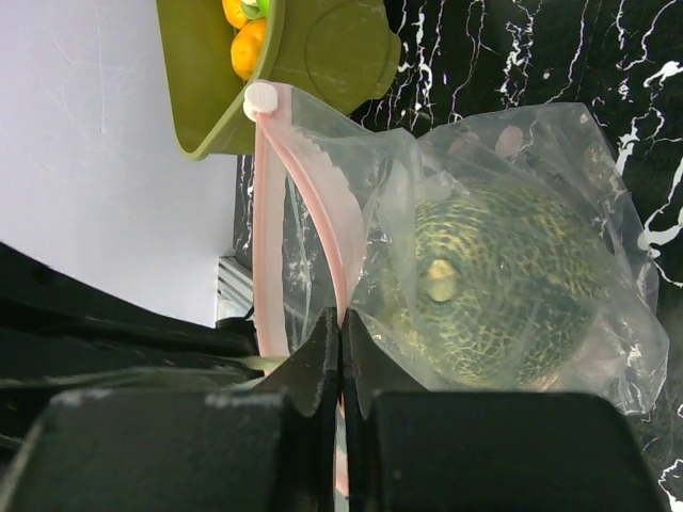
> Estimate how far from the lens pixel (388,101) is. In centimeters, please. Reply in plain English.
Its depth is about 46.7 centimeters.
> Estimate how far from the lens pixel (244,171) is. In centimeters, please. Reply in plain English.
The camera is 75.3 centimeters from pixel (244,171).
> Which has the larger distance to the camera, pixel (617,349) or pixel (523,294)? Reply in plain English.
Pixel (617,349).
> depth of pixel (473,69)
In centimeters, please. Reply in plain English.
About 38.2 centimeters from the camera.
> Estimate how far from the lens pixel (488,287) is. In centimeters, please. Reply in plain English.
21.0 centimeters from the camera.
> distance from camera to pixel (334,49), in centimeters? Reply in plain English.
Roughly 38.3 centimeters from the viewpoint.
